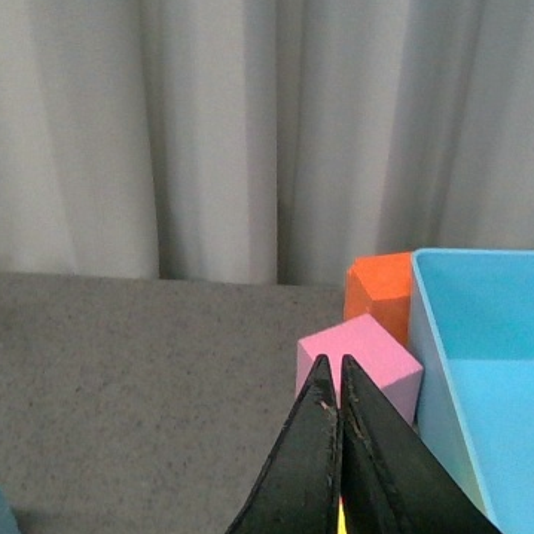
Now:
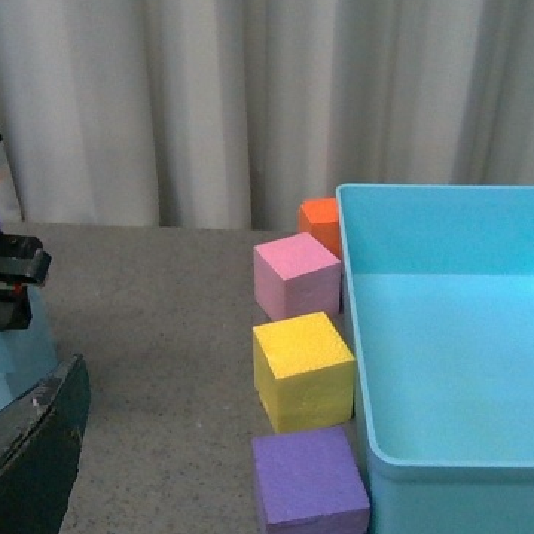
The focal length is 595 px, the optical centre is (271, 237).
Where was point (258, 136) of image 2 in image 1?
[289, 165]
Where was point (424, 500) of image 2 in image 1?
out of view
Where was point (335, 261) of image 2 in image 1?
[415, 365]
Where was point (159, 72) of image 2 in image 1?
[161, 82]
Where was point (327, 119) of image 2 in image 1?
[385, 148]
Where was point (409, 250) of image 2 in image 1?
[499, 330]
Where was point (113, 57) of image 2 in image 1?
[99, 63]
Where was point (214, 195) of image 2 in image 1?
[232, 242]
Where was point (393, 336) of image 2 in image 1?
[494, 469]
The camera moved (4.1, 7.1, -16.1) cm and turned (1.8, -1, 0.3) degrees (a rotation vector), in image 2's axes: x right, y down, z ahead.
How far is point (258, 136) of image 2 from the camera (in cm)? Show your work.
Match in image 1: (289, 165)
Lens distortion: small
Corrected for the turn = (289, 165) rotated by (-1.8, 1, -0.3) degrees = (299, 184)
Parallax in y = 184 − 136 = 48 px
Pixels from centre = 184 − 237 = -53 px
Depth = (focal length × move down − pixels from centre × move ahead) / parallax = (595 × 7.1 − (-53) × (-16.1)) / 48 = (4224.5 − 853.3) / 48 = 3371.2 / 48 = 70.2 cm
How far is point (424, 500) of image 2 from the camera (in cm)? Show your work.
Match in image 1: out of view, so can't triangulate
Estimated depth ≈ 31.6 cm
